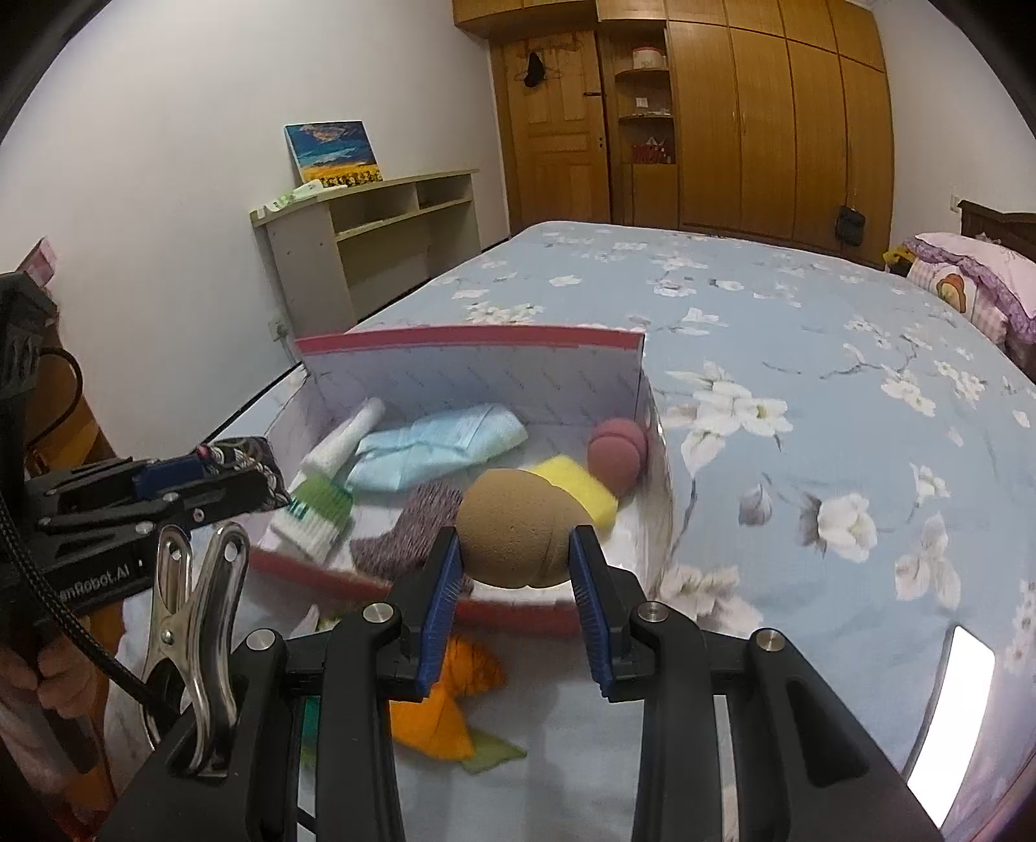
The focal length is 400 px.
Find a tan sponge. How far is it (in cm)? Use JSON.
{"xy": [516, 521], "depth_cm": 11.6}
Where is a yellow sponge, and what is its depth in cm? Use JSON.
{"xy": [563, 471], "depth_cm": 24.3}
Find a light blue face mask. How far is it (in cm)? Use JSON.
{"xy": [437, 445], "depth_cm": 27.0}
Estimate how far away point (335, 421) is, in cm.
34.9
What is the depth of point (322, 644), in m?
0.071
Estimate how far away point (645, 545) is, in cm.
22.2
